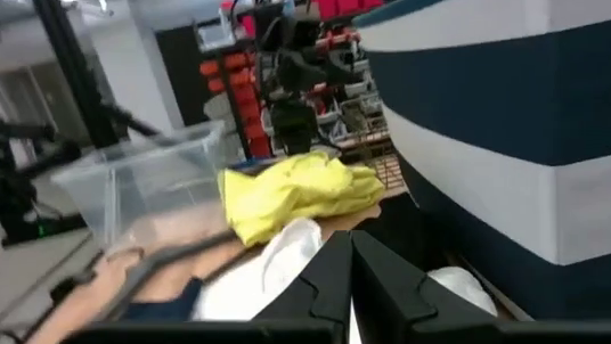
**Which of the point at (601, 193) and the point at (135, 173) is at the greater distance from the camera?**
the point at (135, 173)

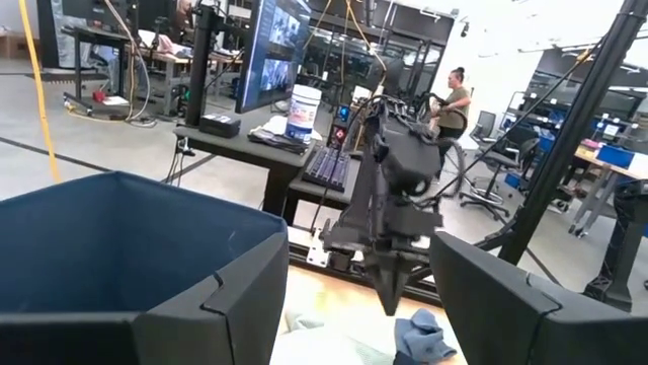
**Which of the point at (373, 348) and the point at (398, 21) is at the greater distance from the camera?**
the point at (398, 21)

